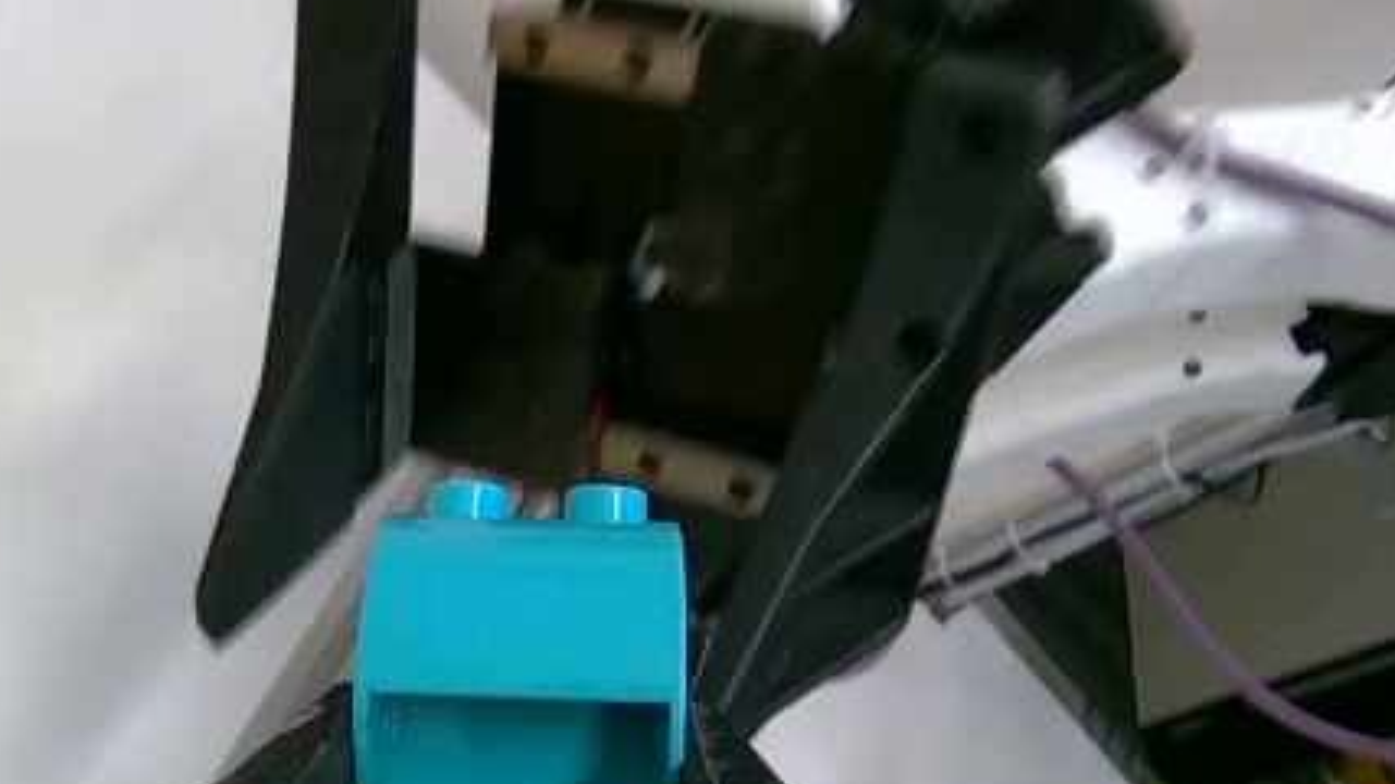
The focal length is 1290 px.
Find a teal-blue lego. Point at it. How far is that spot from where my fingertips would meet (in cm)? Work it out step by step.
Where the fingertips would meet: at (522, 727), depth ~ 14.9 cm
Teal-blue lego: at (521, 703), depth ~ 12.7 cm
Forward = object depth - fingertip depth = 12.7 - 14.9 = -2.2 cm
Right of the fingertips ~ 0.1 cm
Down from the fingertips ~ -0.5 cm
Straight-line distance = sqrt(forward**2 + right**2 + down**2) = sqrt((-2.2)**2 + 0.1**2 + (-0.5)**2) = 2.3 cm
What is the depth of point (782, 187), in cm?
22.7
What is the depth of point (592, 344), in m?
0.254
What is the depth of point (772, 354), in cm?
24.6
